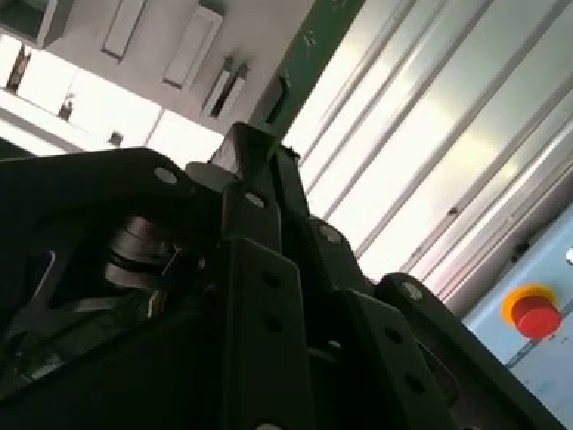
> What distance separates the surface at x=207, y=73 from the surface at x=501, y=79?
A string stretched from the surface at x=207, y=73 to the surface at x=501, y=79 would measure 190 millimeters.
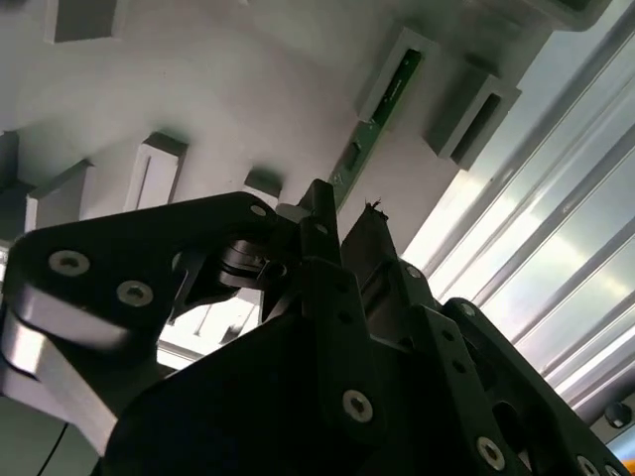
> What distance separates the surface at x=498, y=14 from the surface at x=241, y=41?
A string stretched from the surface at x=498, y=14 to the surface at x=241, y=41 would measure 102 millimeters.
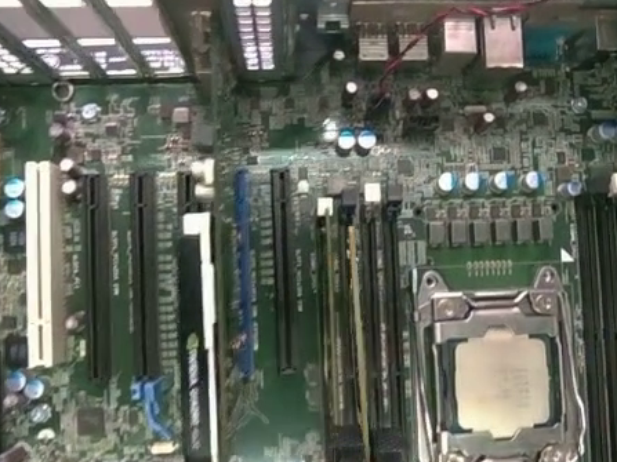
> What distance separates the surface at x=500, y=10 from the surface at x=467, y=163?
A string stretched from the surface at x=500, y=10 to the surface at x=467, y=163 would measure 68 millimeters.
